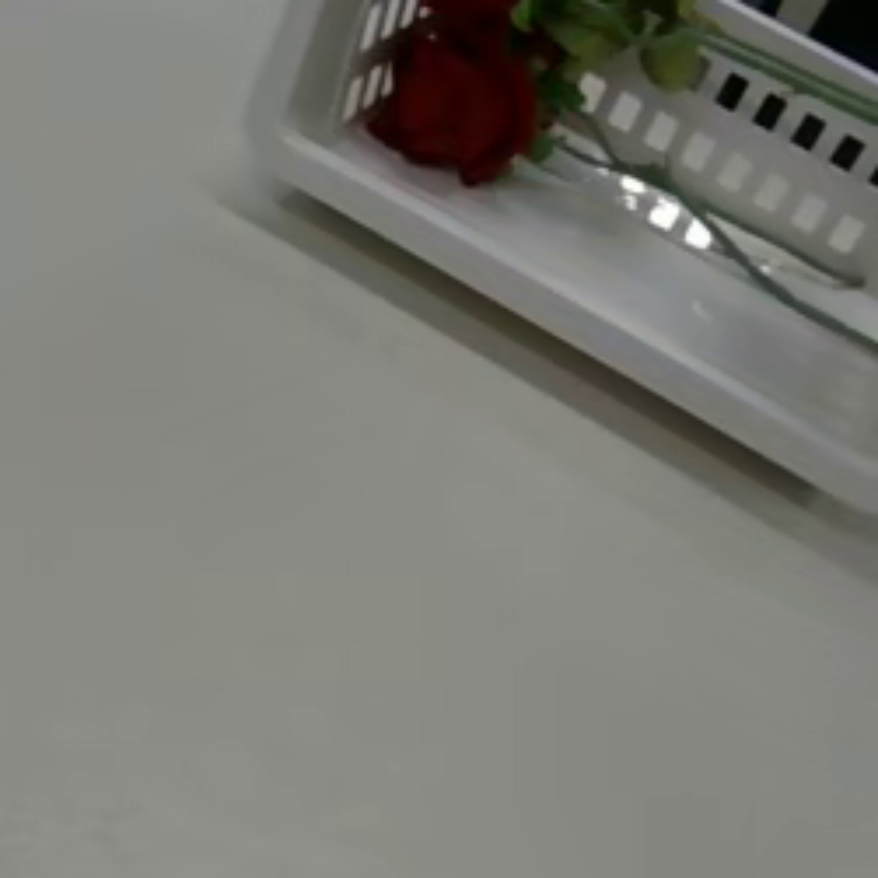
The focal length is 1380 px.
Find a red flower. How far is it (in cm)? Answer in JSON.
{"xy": [477, 110], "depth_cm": 69.7}
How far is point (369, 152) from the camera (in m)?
0.726
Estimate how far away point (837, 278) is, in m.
0.808
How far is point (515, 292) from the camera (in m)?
0.640
